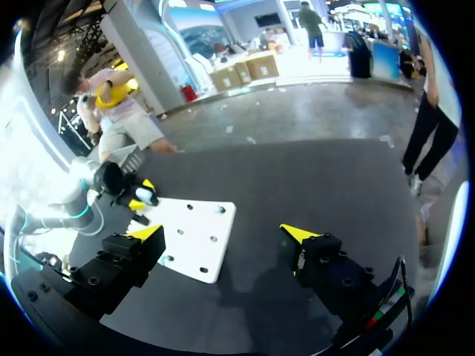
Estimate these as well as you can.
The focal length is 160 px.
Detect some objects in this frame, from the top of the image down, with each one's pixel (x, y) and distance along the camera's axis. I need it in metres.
1. cardboard box: [260, 66], 2.430 m
2. cardboard box: [241, 68], 2.498 m
3. cardboard box: [225, 78], 2.738 m
4. red fire extinguisher: [189, 94], 3.205 m
5. white board with holes: [197, 233], 0.287 m

